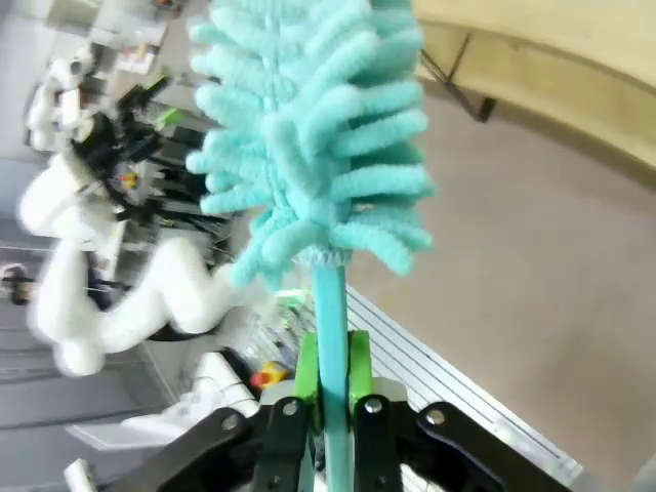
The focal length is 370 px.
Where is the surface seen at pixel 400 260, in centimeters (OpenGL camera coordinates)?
(1.9, -0.2, -9.6)

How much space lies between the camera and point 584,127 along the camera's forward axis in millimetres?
357

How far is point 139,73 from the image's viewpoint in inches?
73.62

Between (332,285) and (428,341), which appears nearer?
(332,285)

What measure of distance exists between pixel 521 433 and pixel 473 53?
2.339ft

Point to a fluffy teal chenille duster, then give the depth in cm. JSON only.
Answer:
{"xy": [306, 132], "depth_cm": 9.0}

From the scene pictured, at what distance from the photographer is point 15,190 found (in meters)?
4.028

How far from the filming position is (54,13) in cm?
353.8

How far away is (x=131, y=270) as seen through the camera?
2.310 meters

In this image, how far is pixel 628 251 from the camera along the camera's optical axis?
435 millimetres

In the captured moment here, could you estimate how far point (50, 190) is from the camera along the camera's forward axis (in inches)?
18.25

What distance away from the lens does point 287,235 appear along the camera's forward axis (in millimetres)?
96

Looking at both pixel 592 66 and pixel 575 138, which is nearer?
pixel 592 66

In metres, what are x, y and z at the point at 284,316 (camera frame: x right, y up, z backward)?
(-0.124, -0.179, -1.041)

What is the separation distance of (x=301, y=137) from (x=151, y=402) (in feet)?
13.915

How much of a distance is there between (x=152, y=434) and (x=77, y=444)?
258.9 centimetres

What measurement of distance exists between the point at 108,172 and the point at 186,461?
544mm

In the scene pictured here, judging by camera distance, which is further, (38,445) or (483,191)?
(38,445)
